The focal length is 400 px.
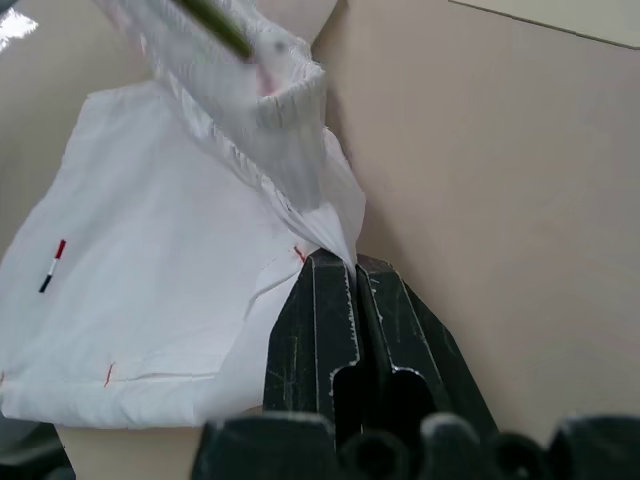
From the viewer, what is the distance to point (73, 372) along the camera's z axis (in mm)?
222

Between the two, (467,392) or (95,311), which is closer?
(467,392)

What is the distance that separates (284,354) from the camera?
0.199 feet

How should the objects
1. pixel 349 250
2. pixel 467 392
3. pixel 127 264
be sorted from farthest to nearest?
pixel 127 264 > pixel 349 250 > pixel 467 392

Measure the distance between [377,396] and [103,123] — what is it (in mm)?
354

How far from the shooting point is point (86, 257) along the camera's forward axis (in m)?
0.264

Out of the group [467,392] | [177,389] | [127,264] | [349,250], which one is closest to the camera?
[467,392]

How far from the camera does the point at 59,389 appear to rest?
219mm

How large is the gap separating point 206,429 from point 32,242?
29.7cm

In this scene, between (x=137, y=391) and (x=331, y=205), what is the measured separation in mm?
166

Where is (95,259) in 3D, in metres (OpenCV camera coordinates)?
(-0.146, 0.016, 0.261)

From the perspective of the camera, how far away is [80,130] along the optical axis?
33.9cm

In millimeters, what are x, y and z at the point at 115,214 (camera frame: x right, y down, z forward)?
(-141, -15, 278)

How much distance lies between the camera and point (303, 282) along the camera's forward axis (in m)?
0.074

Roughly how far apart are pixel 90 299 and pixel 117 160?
4.67 inches

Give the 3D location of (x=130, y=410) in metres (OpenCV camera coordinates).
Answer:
(-0.091, 0.086, 0.191)

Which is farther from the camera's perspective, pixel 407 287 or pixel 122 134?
pixel 122 134

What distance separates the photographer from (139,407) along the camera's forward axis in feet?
0.623

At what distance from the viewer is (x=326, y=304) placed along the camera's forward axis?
2.63 inches

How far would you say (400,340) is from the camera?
6.1 cm

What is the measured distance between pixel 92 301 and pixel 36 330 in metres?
0.040

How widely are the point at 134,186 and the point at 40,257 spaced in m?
0.080

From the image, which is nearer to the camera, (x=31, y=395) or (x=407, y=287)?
(x=407, y=287)
